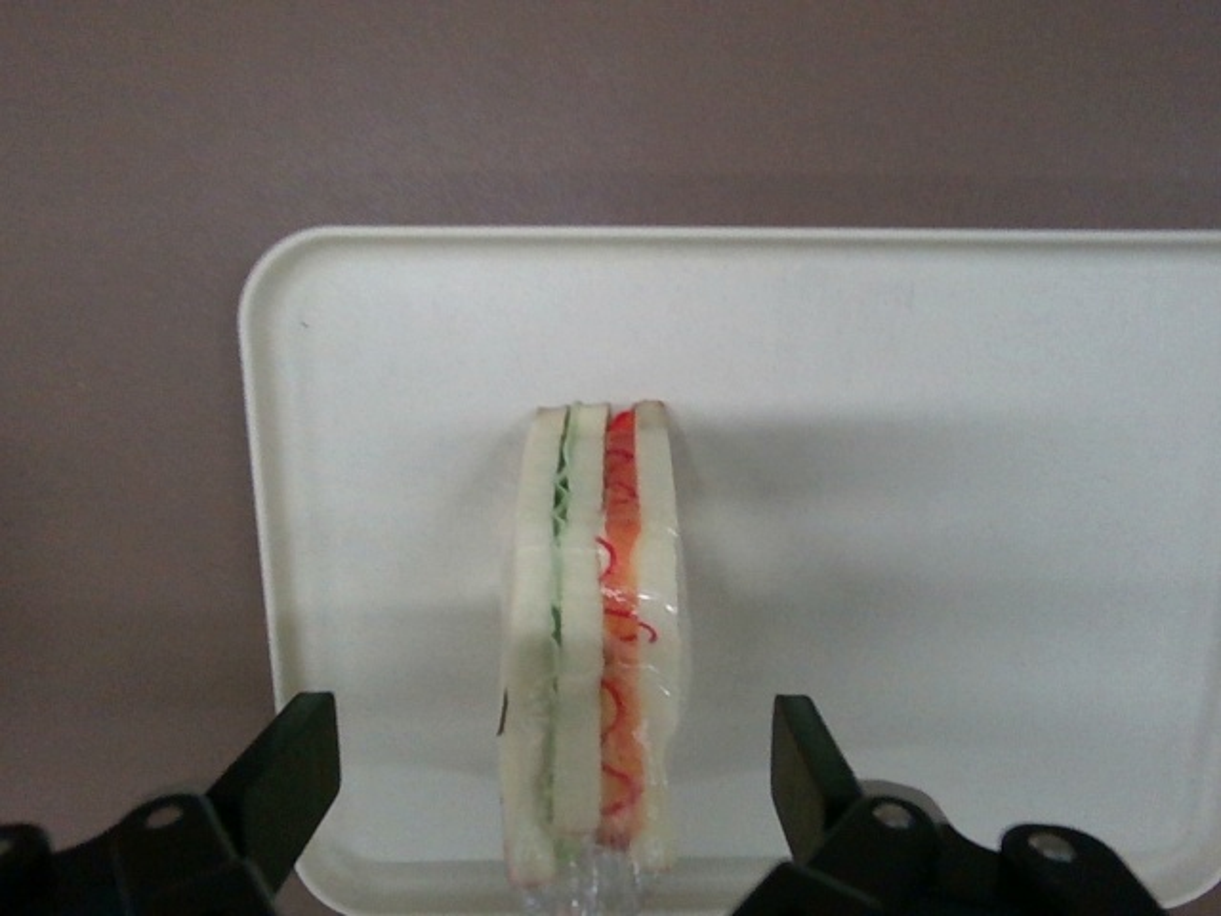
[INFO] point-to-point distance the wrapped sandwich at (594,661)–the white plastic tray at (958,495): 0.160 meters
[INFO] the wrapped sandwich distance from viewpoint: 0.189 meters
